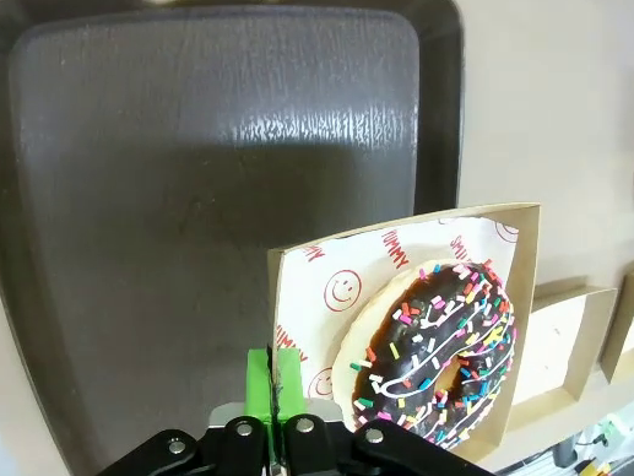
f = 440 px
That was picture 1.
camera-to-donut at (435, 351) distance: 16.7 centimetres
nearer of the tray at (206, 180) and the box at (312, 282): The box
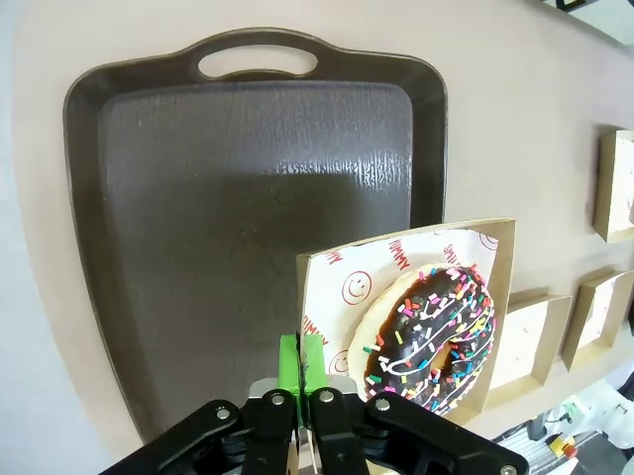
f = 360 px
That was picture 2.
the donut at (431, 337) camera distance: 16.2 centimetres
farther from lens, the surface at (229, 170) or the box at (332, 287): The surface at (229, 170)
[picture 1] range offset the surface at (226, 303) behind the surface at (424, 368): 12.1 centimetres
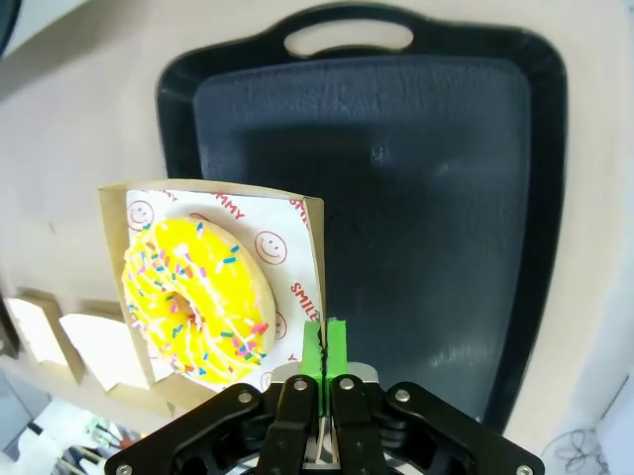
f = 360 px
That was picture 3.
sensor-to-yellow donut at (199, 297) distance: 14.7 centimetres
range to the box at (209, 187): 14.6 centimetres
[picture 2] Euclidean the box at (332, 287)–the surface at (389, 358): 4.4 centimetres
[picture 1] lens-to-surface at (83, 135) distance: 22.8 centimetres
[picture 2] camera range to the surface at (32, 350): 26.7 centimetres
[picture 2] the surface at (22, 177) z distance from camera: 22.6 centimetres
